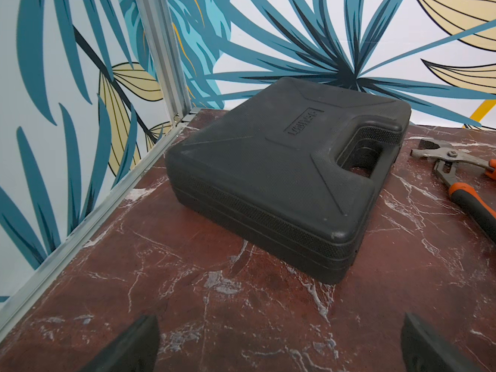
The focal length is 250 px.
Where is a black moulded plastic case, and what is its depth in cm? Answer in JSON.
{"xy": [267, 177], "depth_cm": 20.7}
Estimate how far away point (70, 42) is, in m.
0.287
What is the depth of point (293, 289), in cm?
20.5
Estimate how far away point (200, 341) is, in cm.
17.9
